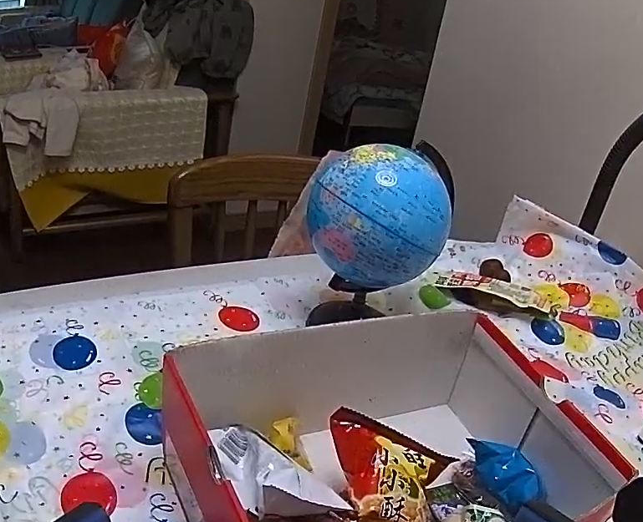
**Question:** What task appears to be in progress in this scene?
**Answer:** Possibly placing snack packets into or removing them from a box

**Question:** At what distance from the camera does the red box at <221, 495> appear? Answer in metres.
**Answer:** 0.33m, roughly.

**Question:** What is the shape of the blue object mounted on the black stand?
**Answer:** It is spherical.

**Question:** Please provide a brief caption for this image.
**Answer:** Globe and open snack box on a balloon-patterned tablecloth

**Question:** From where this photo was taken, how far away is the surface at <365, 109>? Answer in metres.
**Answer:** I'd say 3.64m.

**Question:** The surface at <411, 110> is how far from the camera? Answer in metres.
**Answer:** Roughly 3.71m.

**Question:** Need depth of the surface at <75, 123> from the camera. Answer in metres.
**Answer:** 1.89m or so.

